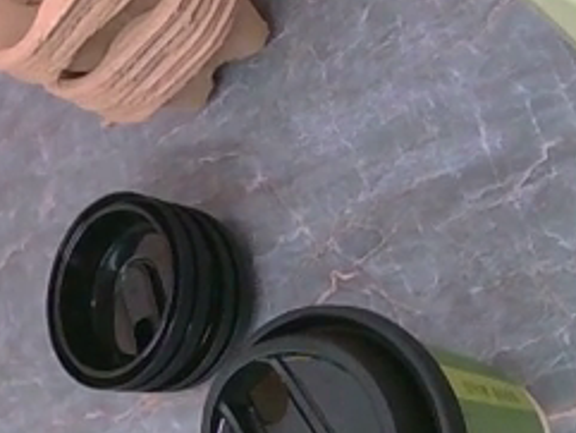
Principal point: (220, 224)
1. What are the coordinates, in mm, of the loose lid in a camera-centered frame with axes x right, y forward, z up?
(-35, 429, -31)
